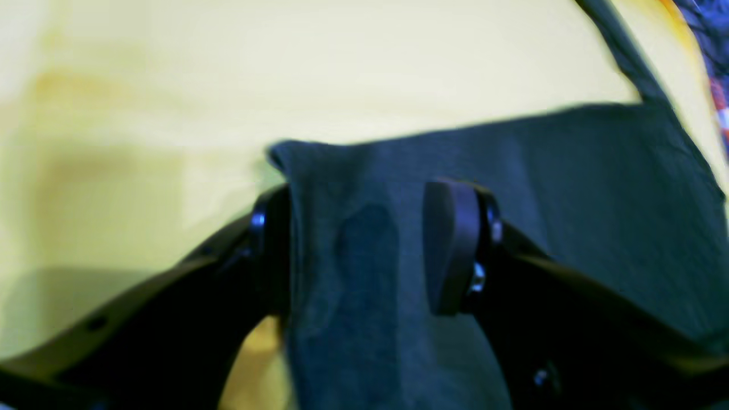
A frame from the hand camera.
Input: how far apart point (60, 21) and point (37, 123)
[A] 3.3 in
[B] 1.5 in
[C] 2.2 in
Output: B
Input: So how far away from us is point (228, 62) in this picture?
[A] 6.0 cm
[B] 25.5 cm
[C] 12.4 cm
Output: C
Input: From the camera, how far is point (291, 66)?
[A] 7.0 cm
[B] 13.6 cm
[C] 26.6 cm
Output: B
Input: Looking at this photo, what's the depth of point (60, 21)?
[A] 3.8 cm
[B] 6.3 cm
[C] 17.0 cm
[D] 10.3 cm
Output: D
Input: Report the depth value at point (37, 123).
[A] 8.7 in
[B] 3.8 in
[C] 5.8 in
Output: B
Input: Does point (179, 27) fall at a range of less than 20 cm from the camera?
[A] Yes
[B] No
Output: A
